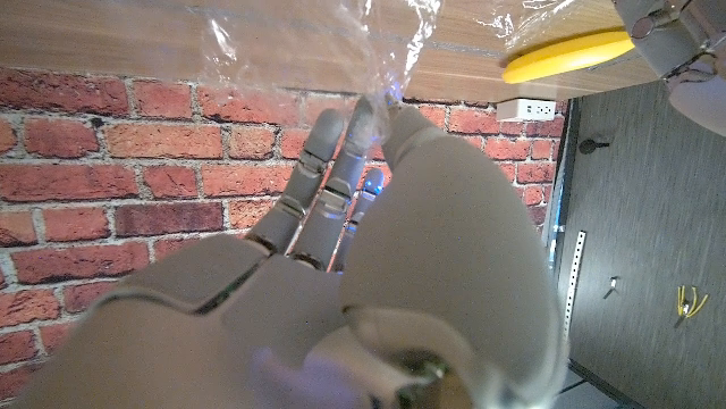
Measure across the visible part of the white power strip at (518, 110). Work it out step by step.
Actual span: about 14.9 cm
Opposite edges: (497, 110), (554, 110)
Apparent span = 554 - 497 = 57 px
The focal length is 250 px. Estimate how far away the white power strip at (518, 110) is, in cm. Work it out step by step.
Depth = focal length * actual span / apparent span = 250 * 14.9 / 57 = 65.4 cm
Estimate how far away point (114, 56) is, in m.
0.36
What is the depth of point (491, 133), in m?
0.75
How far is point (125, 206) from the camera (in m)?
0.48
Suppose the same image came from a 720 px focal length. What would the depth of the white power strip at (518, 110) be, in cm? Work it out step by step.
Depth = focal length * actual span / apparent span = 720 * 14.9 / 57 = 188.2 cm
